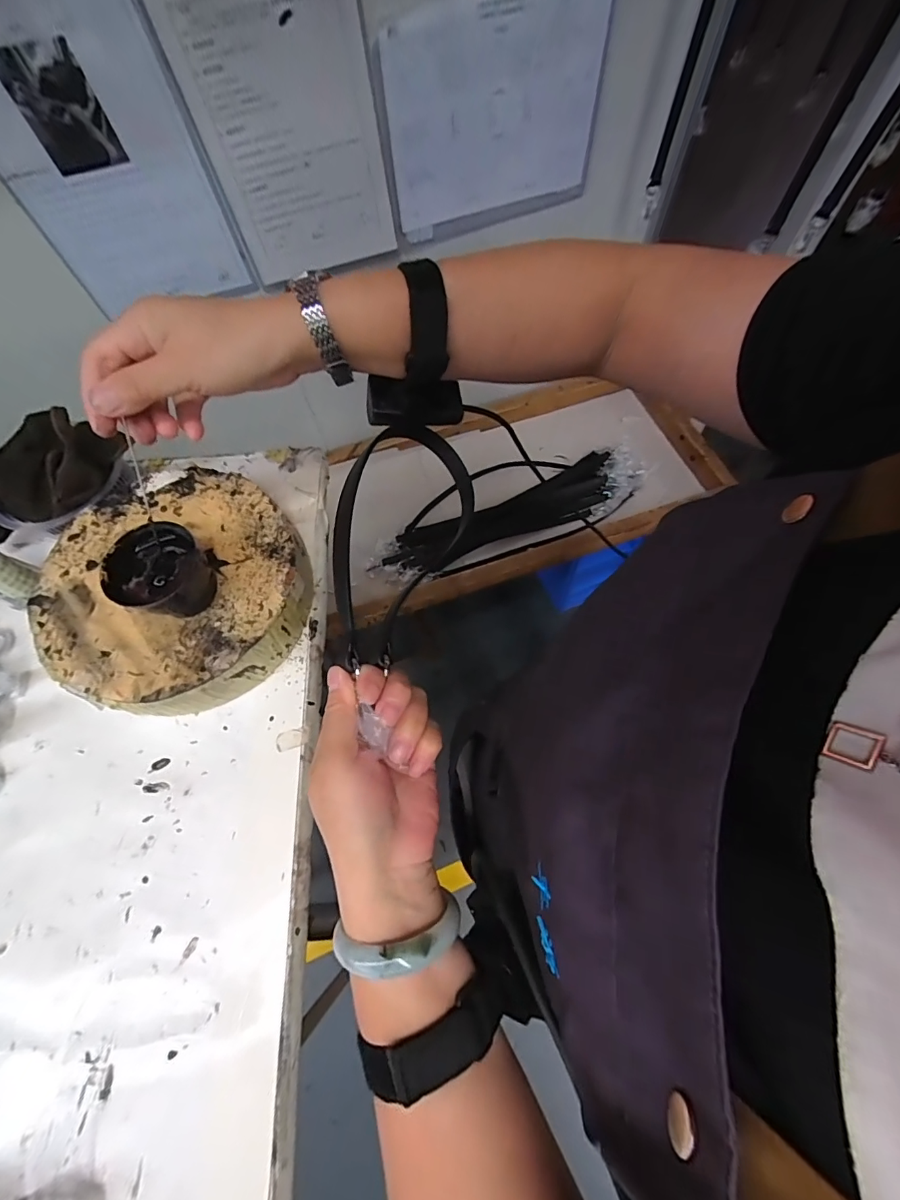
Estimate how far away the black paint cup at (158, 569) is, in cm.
32.7
